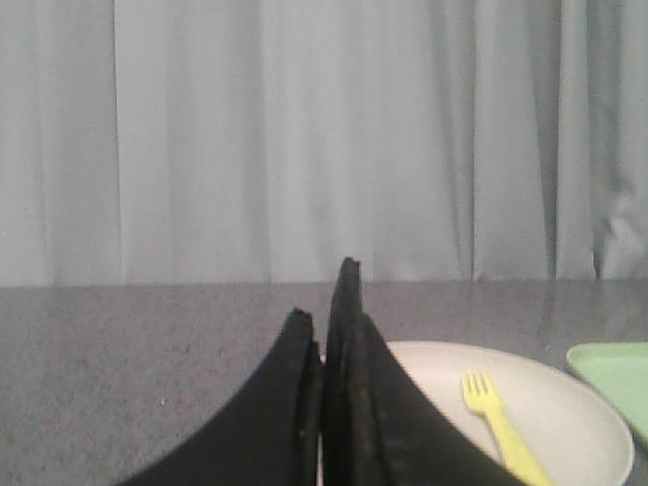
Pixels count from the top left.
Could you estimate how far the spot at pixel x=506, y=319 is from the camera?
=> 26.3 inches
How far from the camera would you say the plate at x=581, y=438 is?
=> 16.2 inches
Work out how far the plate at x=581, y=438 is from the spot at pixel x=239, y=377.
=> 10.3 inches
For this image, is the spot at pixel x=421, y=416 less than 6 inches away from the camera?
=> yep
